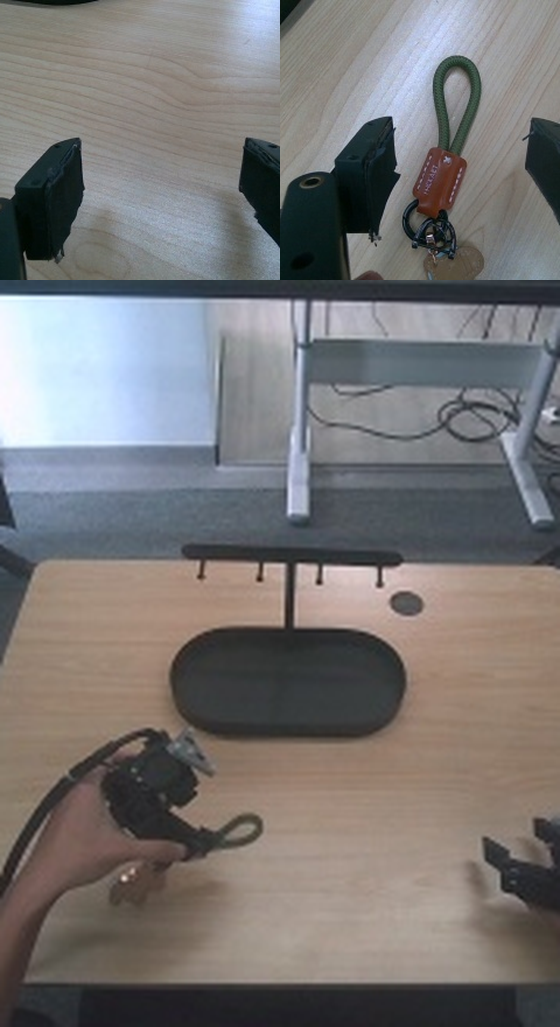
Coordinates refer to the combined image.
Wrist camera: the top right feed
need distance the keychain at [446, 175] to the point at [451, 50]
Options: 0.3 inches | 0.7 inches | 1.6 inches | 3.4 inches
3.4 inches
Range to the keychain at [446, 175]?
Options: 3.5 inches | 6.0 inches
6.0 inches
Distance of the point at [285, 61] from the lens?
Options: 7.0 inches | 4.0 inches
7.0 inches
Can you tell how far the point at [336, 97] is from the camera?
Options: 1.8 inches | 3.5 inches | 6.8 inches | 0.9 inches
6.8 inches
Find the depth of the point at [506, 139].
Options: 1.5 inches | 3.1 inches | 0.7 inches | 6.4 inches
6.4 inches
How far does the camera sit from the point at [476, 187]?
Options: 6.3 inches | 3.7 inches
6.3 inches
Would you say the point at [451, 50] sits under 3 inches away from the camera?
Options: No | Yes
No
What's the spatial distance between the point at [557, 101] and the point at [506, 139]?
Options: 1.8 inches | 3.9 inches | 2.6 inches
1.8 inches
